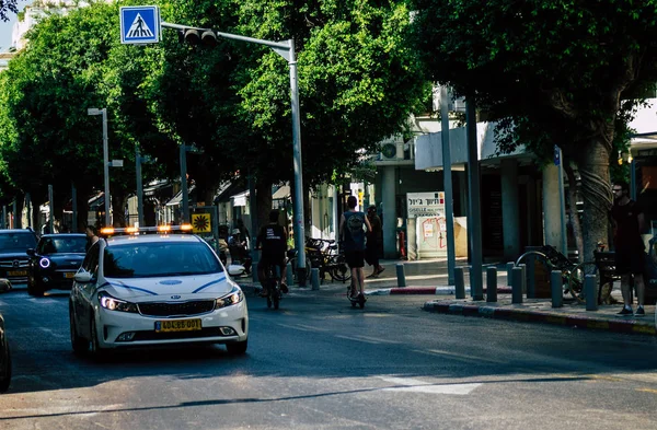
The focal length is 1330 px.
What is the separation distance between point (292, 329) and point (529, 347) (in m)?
4.50

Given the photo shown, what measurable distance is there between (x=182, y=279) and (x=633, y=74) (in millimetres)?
9068

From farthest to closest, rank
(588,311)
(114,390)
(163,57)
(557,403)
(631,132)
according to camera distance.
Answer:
(163,57)
(631,132)
(588,311)
(114,390)
(557,403)

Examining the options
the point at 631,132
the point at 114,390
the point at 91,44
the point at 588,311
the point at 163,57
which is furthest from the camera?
the point at 91,44

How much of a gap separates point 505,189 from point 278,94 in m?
10.3

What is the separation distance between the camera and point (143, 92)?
147 ft

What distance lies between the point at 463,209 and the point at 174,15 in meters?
15.4

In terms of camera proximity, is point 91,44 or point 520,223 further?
point 91,44

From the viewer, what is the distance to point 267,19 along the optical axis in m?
34.8

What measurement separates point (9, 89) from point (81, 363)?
66.1 m

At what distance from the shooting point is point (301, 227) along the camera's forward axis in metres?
32.8

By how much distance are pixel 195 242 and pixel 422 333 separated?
338cm

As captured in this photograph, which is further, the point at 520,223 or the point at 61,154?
the point at 61,154

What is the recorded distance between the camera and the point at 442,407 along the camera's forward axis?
389 inches

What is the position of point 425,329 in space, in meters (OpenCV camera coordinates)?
(1.32, 1.57, 18.16)

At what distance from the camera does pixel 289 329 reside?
18609 mm

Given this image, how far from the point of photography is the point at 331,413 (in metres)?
9.74

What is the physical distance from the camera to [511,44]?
1966 cm

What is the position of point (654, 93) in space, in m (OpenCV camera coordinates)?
(8.02, -2.99, 32.78)

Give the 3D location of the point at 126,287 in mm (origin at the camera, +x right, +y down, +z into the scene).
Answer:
(-2245, 803, 14789)

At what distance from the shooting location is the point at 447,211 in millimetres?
28094

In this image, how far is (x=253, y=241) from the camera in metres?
41.0
